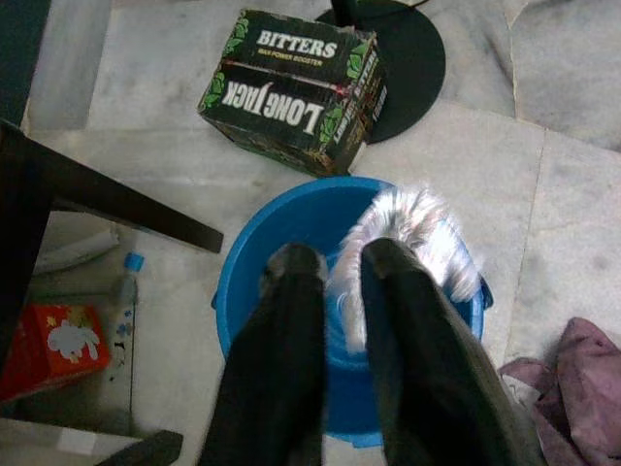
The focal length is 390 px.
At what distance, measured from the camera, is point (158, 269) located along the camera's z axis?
71.4 centimetres

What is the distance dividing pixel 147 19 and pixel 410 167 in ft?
2.074

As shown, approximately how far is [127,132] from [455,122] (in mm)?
614

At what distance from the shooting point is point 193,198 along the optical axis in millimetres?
718

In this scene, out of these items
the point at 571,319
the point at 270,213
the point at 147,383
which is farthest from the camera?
the point at 147,383

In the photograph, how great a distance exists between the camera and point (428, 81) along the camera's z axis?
0.641m

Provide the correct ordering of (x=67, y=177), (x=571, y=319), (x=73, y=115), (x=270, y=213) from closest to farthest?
1. (x=67, y=177)
2. (x=270, y=213)
3. (x=571, y=319)
4. (x=73, y=115)

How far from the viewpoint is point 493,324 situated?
58.6 centimetres

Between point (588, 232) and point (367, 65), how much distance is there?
1.342ft

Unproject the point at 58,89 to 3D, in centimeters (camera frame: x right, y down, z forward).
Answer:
(-53.1, -29.9, 82.9)

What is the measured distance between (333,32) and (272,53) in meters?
0.093

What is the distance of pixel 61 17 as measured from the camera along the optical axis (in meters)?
0.861

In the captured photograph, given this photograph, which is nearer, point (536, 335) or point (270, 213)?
point (270, 213)

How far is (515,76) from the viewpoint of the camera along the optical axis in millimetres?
639

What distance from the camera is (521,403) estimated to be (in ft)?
1.814

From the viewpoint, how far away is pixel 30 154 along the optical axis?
317 mm

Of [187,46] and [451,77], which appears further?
[187,46]

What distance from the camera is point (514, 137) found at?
626 millimetres

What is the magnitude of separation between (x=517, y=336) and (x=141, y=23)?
0.916 m

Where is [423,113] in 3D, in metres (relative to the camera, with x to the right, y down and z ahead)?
(0.183, -0.191, 0.636)

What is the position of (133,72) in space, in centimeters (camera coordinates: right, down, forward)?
(-36.1, -32.5, 80.2)

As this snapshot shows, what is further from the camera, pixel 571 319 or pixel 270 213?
pixel 571 319

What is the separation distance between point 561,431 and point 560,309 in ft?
0.557
